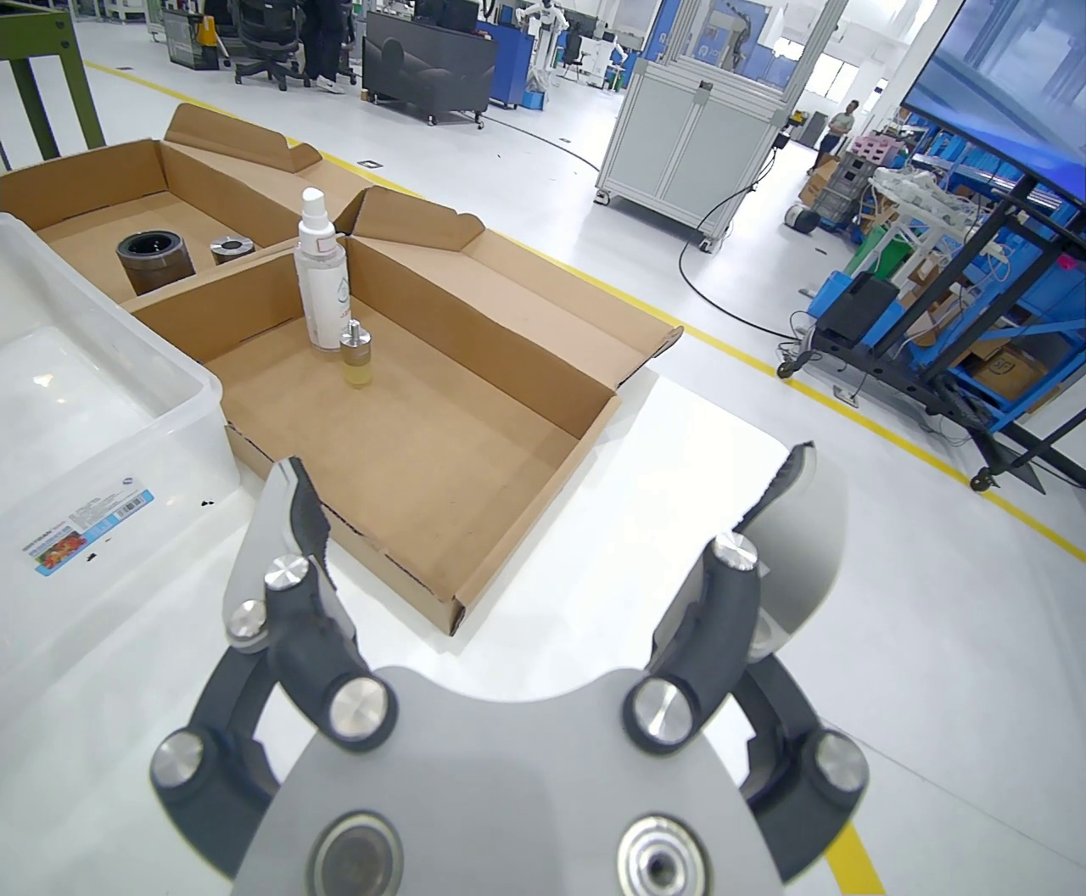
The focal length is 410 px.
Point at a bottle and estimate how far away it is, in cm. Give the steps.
Location: (318, 256)
Opposite edges: (308, 187), (335, 350)
Size in pixels = √((335 − 308)² + (350 − 187)²) = 165 px
True size ≈ 14.1 cm
Depth = focal length × true size / size in pixels = 410 × 14.1 / 165 = 35.0 cm
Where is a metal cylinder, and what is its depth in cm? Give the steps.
Location: (156, 260)
Opposite edges: (125, 269), (185, 246)
Size in pixels = √((185 − 125)² + (269 − 246)²) = 64 px
True size ≈ 5.1 cm
Depth = focal length × true size / size in pixels = 410 × 5.1 / 64 = 32.7 cm
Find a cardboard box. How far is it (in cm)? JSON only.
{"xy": [503, 359], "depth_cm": 39.7}
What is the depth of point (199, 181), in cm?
46.8
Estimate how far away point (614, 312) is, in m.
0.556
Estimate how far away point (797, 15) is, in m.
2.656
